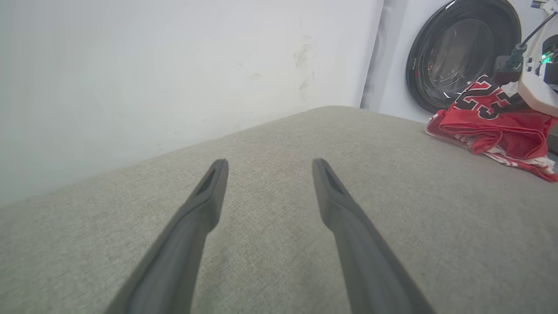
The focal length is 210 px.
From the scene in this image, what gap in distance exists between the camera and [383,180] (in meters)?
0.248

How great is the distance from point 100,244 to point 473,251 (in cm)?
28.7

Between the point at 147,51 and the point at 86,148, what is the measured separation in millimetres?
203

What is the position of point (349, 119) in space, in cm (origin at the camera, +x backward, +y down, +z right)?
(-46.2, -6.4, 15.1)

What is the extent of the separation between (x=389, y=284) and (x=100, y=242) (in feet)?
0.626

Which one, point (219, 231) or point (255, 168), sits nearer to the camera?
point (219, 231)

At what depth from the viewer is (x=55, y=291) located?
0.117m

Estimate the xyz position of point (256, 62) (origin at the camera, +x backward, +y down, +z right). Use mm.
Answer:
(-573, -233, -59)

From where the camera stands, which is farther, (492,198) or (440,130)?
(440,130)

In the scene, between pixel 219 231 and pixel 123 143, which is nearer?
pixel 219 231

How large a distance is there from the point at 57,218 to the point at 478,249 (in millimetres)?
353

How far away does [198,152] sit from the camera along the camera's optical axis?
0.972 feet

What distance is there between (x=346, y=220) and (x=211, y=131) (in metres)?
0.514

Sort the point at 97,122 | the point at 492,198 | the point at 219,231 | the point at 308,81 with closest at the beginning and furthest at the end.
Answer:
1. the point at 219,231
2. the point at 492,198
3. the point at 97,122
4. the point at 308,81

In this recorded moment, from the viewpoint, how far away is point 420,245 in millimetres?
166

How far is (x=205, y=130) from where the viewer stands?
527mm

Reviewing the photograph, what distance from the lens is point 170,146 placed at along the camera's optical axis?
475mm

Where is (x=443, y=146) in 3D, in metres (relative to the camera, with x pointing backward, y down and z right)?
(-0.352, -0.005, 0.274)

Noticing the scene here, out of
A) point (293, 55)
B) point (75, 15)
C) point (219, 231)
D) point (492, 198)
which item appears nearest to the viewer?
point (219, 231)

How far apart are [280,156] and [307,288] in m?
0.175

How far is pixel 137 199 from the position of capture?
0.198 meters

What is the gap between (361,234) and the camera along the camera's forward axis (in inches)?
2.55

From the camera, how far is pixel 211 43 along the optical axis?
46.8cm
